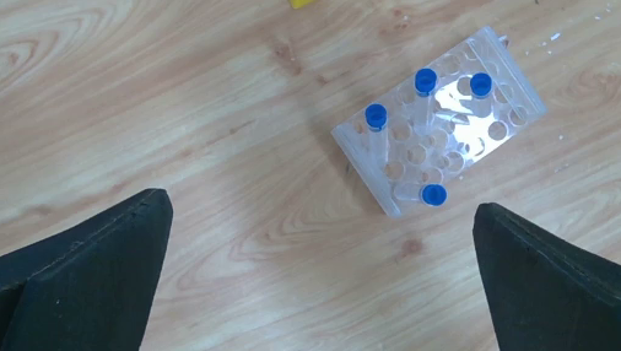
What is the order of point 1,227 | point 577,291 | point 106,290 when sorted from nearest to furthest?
point 577,291 < point 106,290 < point 1,227

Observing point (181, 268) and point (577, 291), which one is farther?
point (181, 268)

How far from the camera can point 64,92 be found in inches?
15.33

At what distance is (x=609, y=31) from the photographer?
0.40 m

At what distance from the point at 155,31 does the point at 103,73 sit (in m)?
0.05

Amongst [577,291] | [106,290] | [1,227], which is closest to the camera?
[577,291]

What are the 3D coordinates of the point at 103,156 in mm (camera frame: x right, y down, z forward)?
(-151, -14, 391)

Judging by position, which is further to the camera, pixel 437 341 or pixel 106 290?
pixel 437 341

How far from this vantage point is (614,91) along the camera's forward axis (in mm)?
402

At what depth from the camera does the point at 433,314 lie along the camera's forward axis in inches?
15.68

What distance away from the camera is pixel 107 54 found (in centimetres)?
39.0

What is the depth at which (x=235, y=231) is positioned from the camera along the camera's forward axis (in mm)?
394

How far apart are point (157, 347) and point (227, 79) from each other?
0.20 metres

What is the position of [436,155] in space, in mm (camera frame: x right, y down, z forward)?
(91, -15, 381)

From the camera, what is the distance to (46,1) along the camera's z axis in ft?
1.27

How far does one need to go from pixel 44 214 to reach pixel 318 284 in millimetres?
205

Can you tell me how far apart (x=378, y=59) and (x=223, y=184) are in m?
0.15

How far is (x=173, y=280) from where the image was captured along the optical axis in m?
0.39

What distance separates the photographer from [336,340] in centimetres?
39.6

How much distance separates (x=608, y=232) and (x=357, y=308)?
0.20 m

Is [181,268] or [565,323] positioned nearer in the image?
[565,323]

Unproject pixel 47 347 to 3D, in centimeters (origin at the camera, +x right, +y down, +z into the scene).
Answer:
(-4.3, 2.8, 8.8)

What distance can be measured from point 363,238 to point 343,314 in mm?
58
